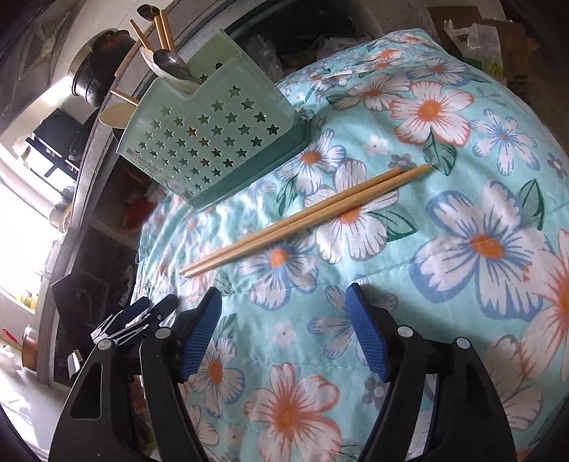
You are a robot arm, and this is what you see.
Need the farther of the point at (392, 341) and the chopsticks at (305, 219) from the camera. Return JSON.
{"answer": "chopsticks at (305, 219)"}
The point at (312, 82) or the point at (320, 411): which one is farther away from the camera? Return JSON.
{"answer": "point at (312, 82)"}
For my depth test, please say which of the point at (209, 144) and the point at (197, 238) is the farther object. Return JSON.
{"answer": "point at (197, 238)"}
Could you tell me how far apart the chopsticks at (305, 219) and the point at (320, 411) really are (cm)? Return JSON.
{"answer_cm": 11.8}
